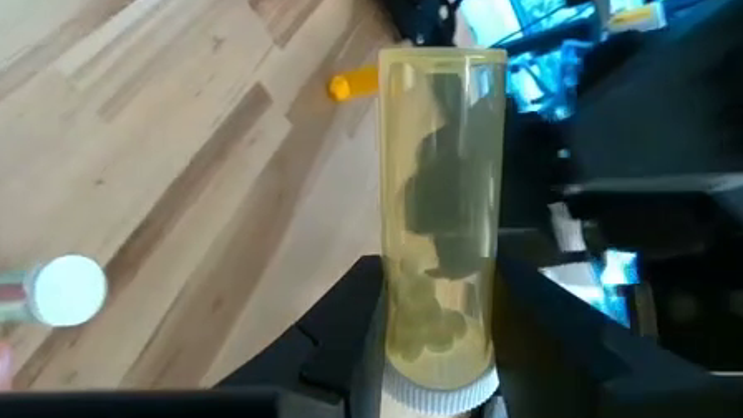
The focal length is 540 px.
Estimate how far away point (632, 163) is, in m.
0.128
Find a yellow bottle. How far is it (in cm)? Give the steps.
Pixel: (441, 92)
Opposite edges: (442, 48), (442, 412)
Span in pixels = 412 − 48 = 364 px
True span ≈ 6.5 cm
Distance = focal length × true span ÷ span in pixels = 540 × 6.5 ÷ 364 = 9.6 cm
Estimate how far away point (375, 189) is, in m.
0.495
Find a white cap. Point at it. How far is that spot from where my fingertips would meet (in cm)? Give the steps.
Where the fingertips would meet: pixel (440, 276), depth ≈ 10.9 cm
White cap: pixel (67, 282), depth ≈ 20.0 cm
Forward = object depth − fingertip depth = 20.0 − 10.9 = 9.1 cm
Right of the fingertips ≈ -13.1 cm
Down from the fingertips ≈ 1.8 cm
Distance = √(forward² + right² + down²) = √(9.1² + (-13.1)² + 1.8²) = 16.1 cm
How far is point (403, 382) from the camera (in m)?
0.098
